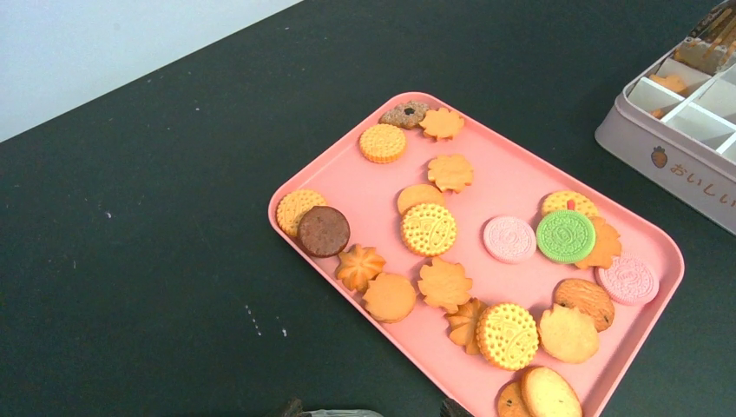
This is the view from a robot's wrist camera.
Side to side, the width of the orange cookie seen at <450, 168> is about 4.2 cm.
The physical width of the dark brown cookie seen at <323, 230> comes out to 4.3 cm.
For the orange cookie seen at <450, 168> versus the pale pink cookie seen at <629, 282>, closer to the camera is the pale pink cookie.
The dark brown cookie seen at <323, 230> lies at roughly 31.8 cm from the camera.
